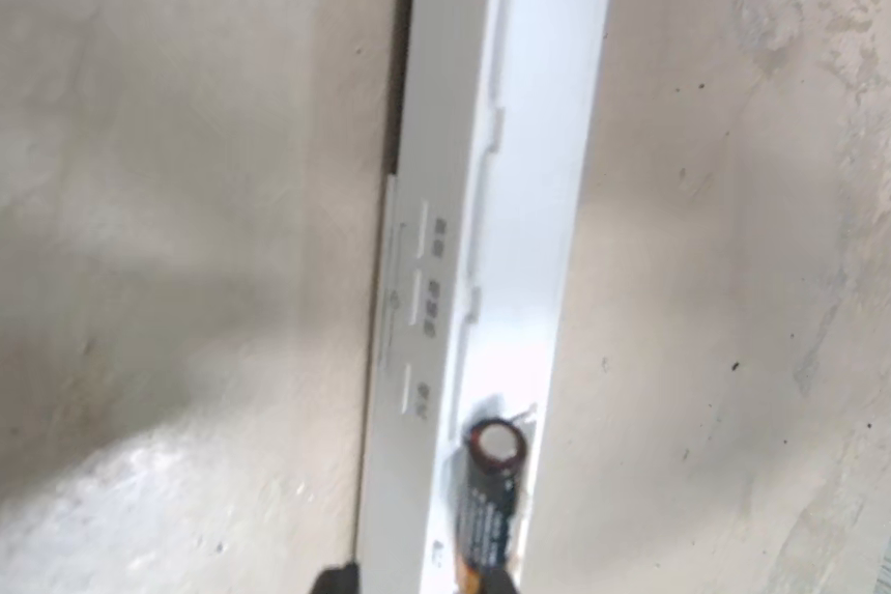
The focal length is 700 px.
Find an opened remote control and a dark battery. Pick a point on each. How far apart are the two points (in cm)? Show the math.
Opened remote control: pixel (528, 123), depth ≈ 11.0 cm
Dark battery: pixel (492, 497), depth ≈ 12.2 cm
Offset in the image plane ≈ 6.0 cm
Depth offset = 12.2 - 11.0 = 1.2 cm
Straight-line distance = √(offset in the image plane² + depth offset²) = √(6.0² + 1.2²) = 6.1 cm
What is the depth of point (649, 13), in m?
0.166
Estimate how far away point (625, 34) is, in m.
0.162
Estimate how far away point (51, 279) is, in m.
0.092
